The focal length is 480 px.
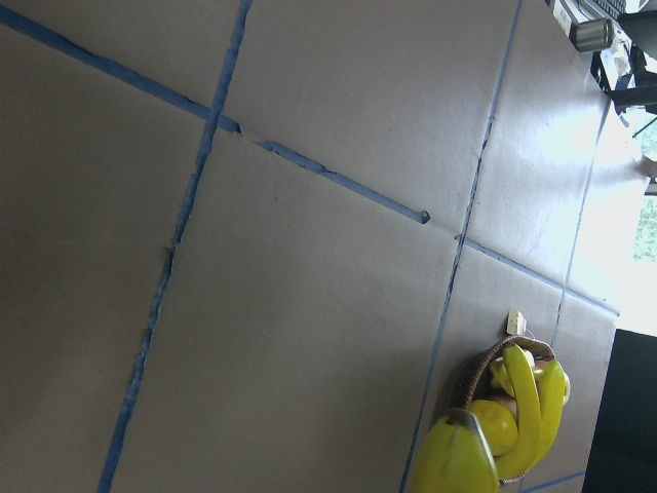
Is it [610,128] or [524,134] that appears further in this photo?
[610,128]

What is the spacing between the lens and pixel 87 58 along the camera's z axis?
12.06 inches

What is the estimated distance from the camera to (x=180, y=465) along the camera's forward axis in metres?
0.40

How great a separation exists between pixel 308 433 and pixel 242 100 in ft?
1.12

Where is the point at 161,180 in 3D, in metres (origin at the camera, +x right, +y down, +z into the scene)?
(-0.124, -0.051, 0.353)

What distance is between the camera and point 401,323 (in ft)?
1.96

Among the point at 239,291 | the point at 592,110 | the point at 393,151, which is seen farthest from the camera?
the point at 592,110

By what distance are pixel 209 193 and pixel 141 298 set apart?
0.10 meters

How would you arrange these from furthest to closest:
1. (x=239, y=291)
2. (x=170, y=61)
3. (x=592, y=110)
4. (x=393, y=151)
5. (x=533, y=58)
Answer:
1. (x=592, y=110)
2. (x=533, y=58)
3. (x=393, y=151)
4. (x=239, y=291)
5. (x=170, y=61)

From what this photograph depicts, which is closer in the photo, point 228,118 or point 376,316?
point 228,118

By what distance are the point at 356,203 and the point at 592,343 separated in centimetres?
70.3

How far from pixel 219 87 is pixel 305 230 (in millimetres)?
153

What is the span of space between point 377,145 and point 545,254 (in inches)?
17.61

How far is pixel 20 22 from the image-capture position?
0.28 meters

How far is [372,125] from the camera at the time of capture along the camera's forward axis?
0.51 meters

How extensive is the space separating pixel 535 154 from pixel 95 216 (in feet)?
2.20

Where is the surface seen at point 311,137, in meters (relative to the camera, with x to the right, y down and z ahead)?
(-0.016, -0.106, 0.451)

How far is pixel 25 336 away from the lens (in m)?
0.30

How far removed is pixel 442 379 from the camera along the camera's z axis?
63.7 cm

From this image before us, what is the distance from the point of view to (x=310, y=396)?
0.50 metres

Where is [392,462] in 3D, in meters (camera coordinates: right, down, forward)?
(0.082, 0.275, 0.616)

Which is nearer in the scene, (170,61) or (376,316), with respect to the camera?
(170,61)

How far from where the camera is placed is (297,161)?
1.446ft
